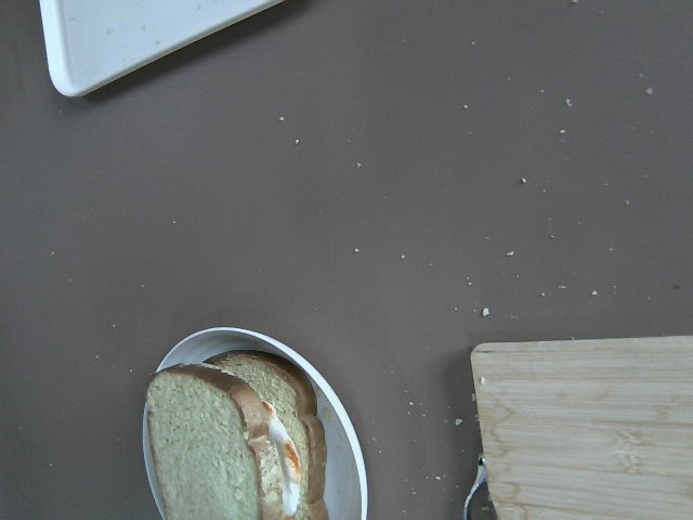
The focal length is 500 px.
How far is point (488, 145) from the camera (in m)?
0.28
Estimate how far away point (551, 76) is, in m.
0.26
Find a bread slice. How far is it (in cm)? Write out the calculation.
Position in the image: (279, 384)
Edges: (247, 351), (323, 489)
Apparent size = √((323 − 247)² + (489 − 351)²) = 158 px
Physical size ≈ 10.9 cm
Distance from the camera = focal length × physical size / apparent size = 500 × 10.9 / 158 = 34.5 cm
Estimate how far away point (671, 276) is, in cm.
24.4
